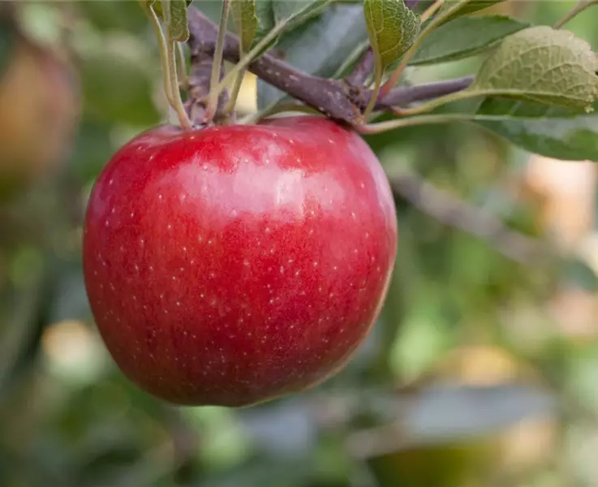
- From the camera, how far is the point at [238, 275]? I need it in centimetres.
- 26.7 centimeters
- Please estimate how far the green leaf at [465, 38] lies from the red apple at [239, 257]. I need it in centimetres.
- 9.3 centimeters
- Camera distance of the red apple at [239, 257]? I need it in centimetres.
- 26.6 centimeters
